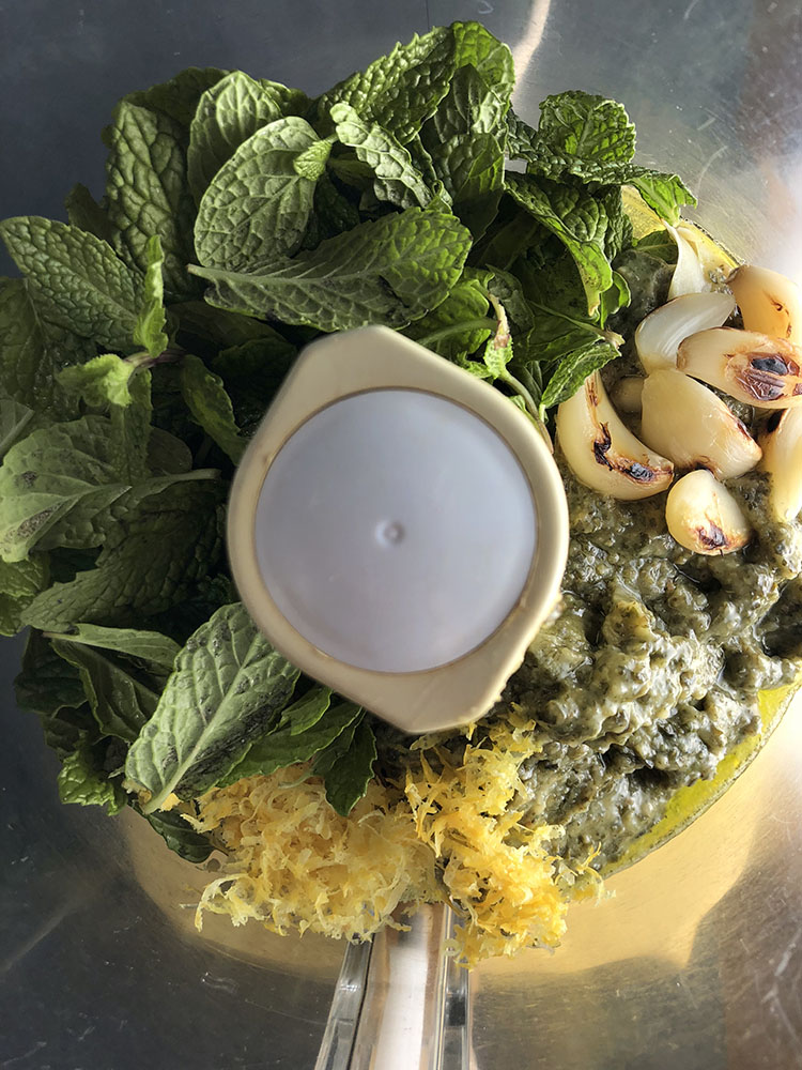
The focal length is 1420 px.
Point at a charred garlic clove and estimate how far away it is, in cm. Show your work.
Pixel: (607, 447)
Edges: (567, 401), (649, 495)
Apparent size = √((649 - 567)² + (495 - 401)²) = 125 px
True size ≈ 2.2 cm
Distance from the camera = focal length · true size / apparent size = 1420 · 2.2 / 125 = 25.0 cm
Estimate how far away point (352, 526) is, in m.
0.201
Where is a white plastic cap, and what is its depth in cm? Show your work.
Pixel: (398, 530)
Edges: (343, 334), (452, 722)
Apparent size = √((452 - 343)² + (722 - 334)²) = 403 px
True size ≈ 5.8 cm
Distance from the camera = focal length · true size / apparent size = 1420 · 5.8 / 403 = 20.4 cm
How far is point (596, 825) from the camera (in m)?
0.270
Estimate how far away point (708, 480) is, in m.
0.254
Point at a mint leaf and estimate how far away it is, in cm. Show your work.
Pixel: (355, 276)
Edges: (210, 302), (468, 248)
Apparent size = √((468 - 210)² + (302 - 248)²) = 264 px
True size ≈ 4.3 cm
Distance from the camera = focal length · true size / apparent size = 1420 · 4.3 / 264 = 23.1 cm
